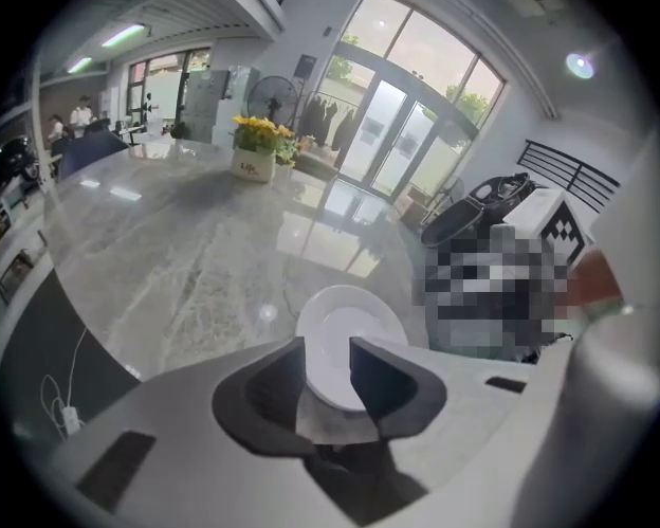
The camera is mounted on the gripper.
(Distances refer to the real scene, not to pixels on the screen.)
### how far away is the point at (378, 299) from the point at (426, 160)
It's about 4.517 meters.

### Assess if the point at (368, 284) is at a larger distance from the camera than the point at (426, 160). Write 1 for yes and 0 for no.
0

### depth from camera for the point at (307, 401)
Looks like 0.127 meters.

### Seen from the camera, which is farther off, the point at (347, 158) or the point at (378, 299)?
Looks like the point at (347, 158).

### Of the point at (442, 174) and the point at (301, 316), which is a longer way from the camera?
The point at (442, 174) is farther.

